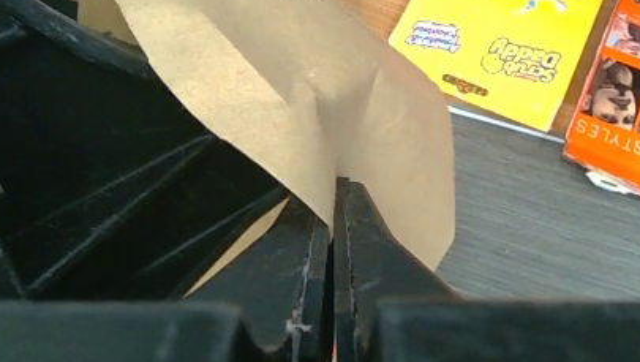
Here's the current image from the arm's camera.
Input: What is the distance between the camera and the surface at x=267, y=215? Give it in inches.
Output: 5.9 inches from the camera.
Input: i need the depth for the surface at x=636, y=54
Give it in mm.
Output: It's roughly 385 millimetres from the lens.
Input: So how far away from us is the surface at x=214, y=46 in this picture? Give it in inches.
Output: That's 4.8 inches.
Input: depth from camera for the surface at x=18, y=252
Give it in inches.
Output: Close to 4.7 inches.
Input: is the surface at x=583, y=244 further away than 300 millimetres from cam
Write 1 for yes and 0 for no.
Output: 1
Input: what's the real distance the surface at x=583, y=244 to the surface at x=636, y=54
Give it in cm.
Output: Just about 11.4 centimetres.
